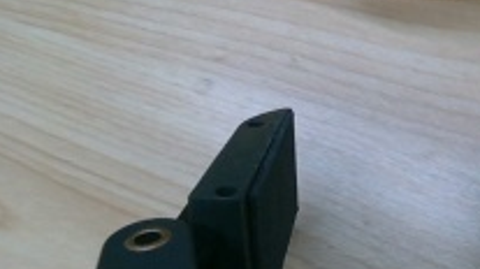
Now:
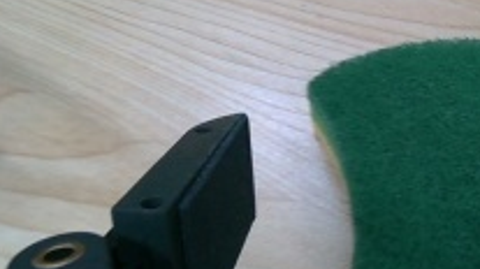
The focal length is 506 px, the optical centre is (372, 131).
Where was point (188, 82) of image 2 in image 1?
out of view
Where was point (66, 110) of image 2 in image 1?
out of view
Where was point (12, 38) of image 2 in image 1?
out of view
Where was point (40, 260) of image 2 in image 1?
on the gripper
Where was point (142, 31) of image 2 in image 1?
out of view
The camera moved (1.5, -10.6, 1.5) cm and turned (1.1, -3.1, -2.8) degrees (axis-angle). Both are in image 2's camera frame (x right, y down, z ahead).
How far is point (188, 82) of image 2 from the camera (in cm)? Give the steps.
Same point in image 1: out of view, so can't triangulate
Depth by eye ≈ 18.2 cm
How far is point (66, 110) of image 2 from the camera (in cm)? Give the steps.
Same point in image 1: out of view, so can't triangulate
Depth by eye ≈ 17.7 cm
